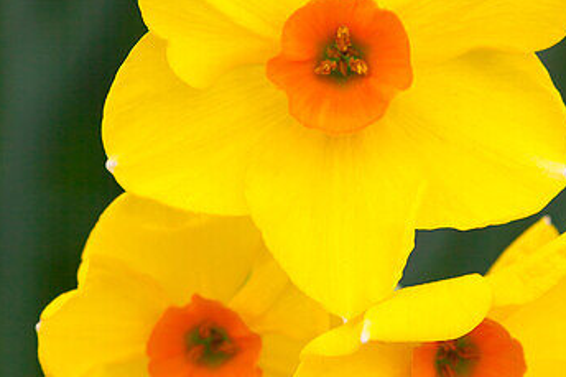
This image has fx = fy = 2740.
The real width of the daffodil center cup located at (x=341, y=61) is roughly 1.2 cm.
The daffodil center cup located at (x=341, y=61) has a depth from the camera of 23.7 cm.
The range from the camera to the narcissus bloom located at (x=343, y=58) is 23.7 cm.
